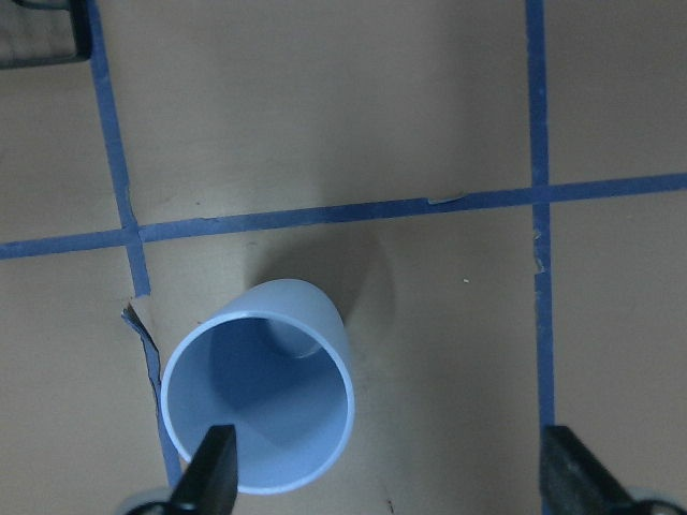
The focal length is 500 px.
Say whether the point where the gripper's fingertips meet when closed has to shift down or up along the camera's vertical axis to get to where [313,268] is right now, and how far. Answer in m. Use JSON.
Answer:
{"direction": "up", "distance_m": 0.051}

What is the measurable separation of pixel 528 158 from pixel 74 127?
0.836ft

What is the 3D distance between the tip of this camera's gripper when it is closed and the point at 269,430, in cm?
10.2

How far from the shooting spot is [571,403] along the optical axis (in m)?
0.30

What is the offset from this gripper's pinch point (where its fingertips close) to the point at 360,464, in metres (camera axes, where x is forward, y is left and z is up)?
(0.155, 0.004, -0.073)

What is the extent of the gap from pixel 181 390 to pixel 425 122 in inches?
7.25

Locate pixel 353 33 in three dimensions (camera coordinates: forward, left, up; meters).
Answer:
(0.266, -0.003, 0.120)

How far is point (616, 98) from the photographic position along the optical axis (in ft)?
0.88

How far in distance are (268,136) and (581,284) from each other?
0.652 feet

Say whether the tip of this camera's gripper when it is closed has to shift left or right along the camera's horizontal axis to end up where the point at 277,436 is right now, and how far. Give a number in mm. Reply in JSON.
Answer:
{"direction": "left", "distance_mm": 46}

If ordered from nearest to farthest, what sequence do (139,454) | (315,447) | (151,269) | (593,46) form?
(315,447) < (593,46) < (151,269) < (139,454)

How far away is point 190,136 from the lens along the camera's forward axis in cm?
27.8

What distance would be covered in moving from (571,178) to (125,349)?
11.08 inches

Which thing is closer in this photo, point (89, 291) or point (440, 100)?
point (440, 100)

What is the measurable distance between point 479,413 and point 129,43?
0.966 feet

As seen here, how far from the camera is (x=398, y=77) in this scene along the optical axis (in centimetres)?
27.0

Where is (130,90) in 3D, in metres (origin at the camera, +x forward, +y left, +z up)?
(0.274, 0.120, 0.092)

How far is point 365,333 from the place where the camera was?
0.978ft

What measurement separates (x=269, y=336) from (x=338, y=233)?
76mm

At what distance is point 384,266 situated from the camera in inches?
11.42

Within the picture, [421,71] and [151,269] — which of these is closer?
[421,71]

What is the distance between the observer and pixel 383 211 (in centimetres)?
28.4

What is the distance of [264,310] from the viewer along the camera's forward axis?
0.634 ft

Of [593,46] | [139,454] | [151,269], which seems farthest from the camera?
[139,454]

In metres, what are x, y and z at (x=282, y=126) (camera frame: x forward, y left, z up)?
(0.276, 0.036, 0.073)

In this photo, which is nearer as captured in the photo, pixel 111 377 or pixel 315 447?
pixel 315 447

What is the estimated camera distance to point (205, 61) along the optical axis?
0.887ft
